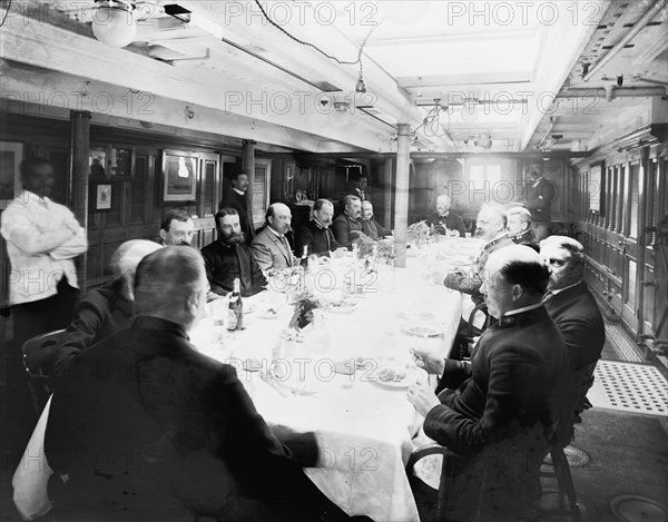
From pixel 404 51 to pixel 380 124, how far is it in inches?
153

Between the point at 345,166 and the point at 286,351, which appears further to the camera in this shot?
the point at 345,166

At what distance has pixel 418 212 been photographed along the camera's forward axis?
4.96m

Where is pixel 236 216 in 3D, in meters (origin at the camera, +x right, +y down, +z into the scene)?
(-0.72, -0.33, 3.72)

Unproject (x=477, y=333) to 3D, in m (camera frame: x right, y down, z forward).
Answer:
(0.94, 0.48, 3.32)

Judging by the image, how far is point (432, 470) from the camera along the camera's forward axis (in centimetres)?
182

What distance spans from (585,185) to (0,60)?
123 inches

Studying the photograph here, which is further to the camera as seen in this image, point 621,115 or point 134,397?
point 621,115

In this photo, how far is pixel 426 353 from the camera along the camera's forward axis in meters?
1.88

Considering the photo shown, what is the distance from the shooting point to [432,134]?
244 inches

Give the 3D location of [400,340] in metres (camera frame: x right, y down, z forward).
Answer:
(0.29, 0.35, 2.24)

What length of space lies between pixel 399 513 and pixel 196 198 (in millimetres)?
4886

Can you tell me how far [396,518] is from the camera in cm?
138

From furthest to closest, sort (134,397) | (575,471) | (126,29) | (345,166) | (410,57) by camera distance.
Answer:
(345,166) → (410,57) → (575,471) → (126,29) → (134,397)

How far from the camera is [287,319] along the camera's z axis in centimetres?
239

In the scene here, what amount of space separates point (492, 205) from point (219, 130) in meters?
2.98

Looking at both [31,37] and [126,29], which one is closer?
[126,29]

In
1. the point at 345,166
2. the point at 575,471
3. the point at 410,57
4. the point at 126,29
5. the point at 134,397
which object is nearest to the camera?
the point at 134,397

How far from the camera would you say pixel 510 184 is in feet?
15.1

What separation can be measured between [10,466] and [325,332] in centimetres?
112

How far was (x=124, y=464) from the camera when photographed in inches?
54.8

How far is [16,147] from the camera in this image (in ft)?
6.46

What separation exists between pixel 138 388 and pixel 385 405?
72 centimetres
